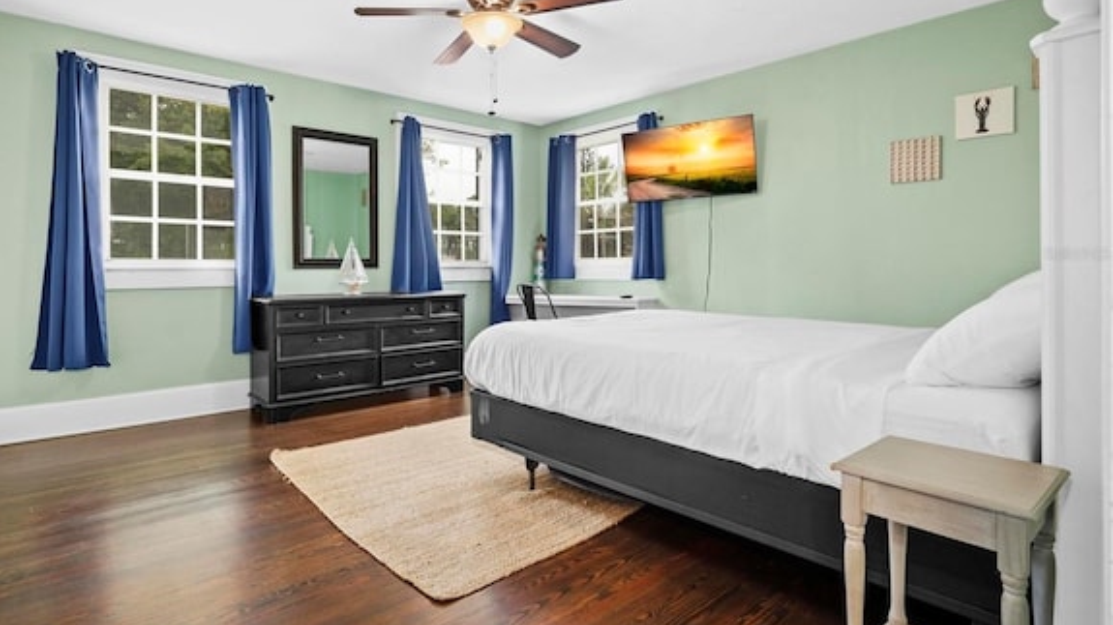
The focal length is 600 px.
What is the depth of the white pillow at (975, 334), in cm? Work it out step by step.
Edges: (906, 366), (1041, 366)
Actual size ≈ 34.5 cm
Size in the image = 1041 - 906 = 135 px
Depth = focal length * actual size / size in the image = 600 * 34.5 / 135 = 153.3 cm
